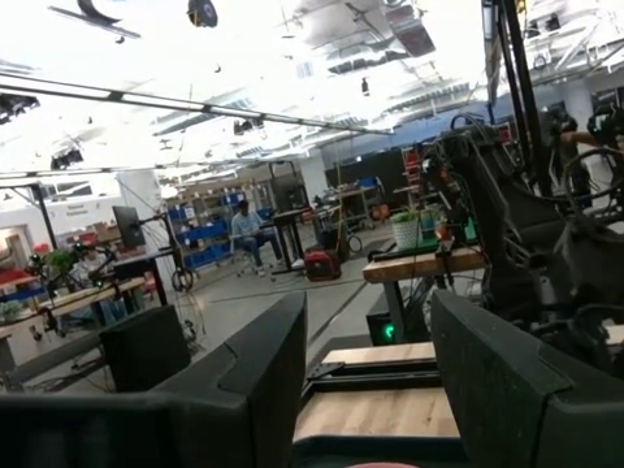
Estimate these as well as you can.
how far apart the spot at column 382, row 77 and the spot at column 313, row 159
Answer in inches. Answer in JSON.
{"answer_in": 59.3}
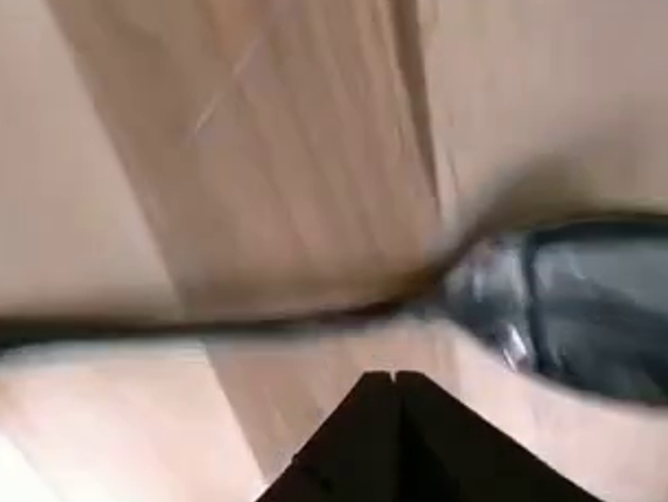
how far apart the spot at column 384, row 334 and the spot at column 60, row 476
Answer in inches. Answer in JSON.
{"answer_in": 3.5}
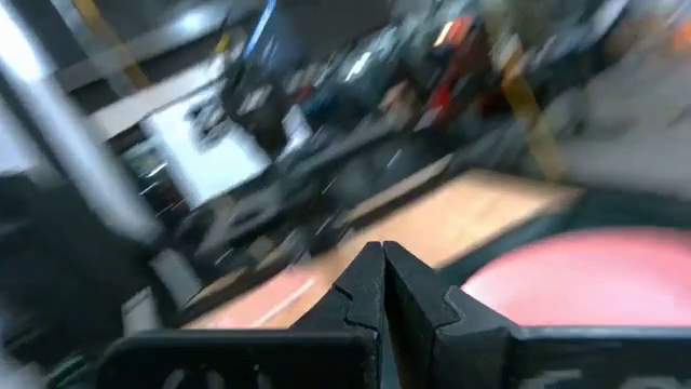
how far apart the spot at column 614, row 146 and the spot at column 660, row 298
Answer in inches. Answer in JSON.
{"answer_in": 122.6}
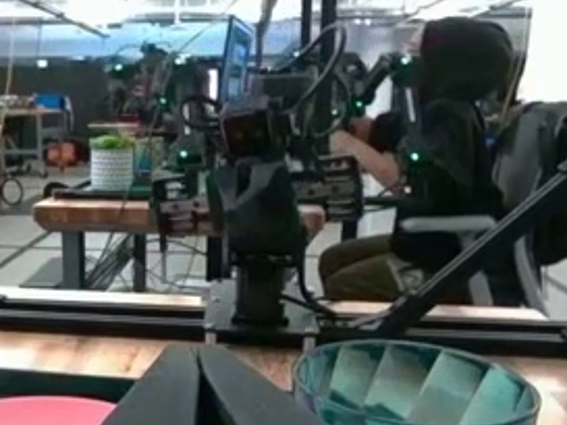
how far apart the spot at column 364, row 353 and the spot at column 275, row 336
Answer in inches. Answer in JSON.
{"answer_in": 17.5}
